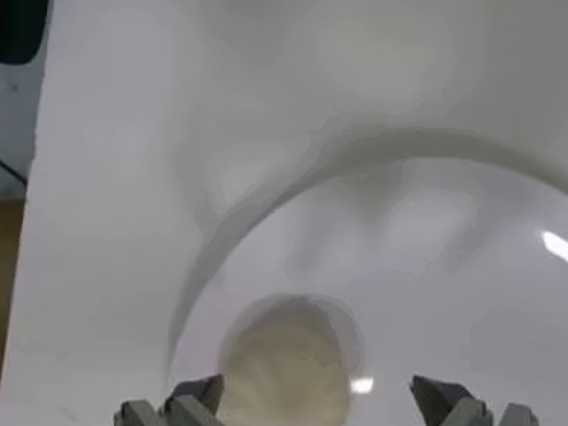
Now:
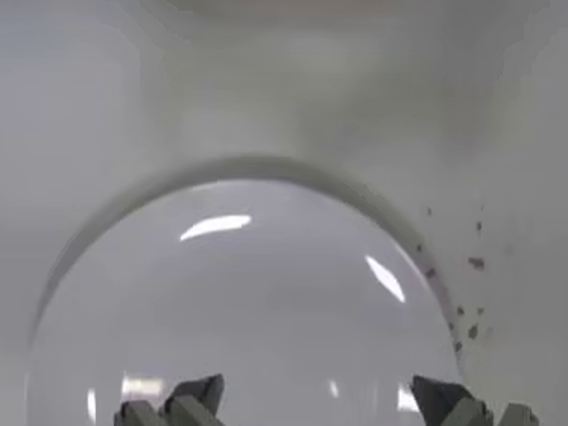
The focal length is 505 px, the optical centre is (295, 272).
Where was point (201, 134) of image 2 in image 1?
[392, 100]
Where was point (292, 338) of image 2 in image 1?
[478, 360]
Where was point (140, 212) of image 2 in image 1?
[323, 187]
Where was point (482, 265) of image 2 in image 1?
out of view
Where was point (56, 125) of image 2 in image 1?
[224, 74]
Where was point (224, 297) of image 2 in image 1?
[402, 301]
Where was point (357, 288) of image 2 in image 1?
[566, 307]
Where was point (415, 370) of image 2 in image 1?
out of view
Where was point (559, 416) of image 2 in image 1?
out of view
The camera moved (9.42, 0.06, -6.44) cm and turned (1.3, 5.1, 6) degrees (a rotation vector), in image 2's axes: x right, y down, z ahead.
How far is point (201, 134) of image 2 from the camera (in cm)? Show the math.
Same point in image 1: (392, 100)
Lens distortion: small
With the camera's turn undone = (392, 100) rotated by (-1.3, -5.1, -6) degrees = (328, 108)
Shift in x = 328 - 201 = 127 px
Pixels from centre = 328 - 295 = 33 px
Depth = (focal length · move right - pixels from centre · move ahead) / shift = (505 · 9.42 - 33 · (-6.44)) / 127 = (4757.1 - (-212.52)) / 127 = 4969.62 / 127 = 39.1 cm
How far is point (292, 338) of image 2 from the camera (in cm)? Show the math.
Same point in image 1: (478, 360)
Lens distortion: small
With the camera's turn undone = (478, 360) rotated by (-1.3, -5.1, -6) degrees = (438, 352)
Shift in x = 438 - 292 = 146 px
Pixels from centre = 438 - 295 = 143 px
Depth = (focal length · move right - pixels from centre · move ahead) / shift = (505 · 9.42 - 143 · (-6.44)) / 146 = (4757.1 - (-920.92)) / 146 = 5678.02 / 146 = 38.9 cm
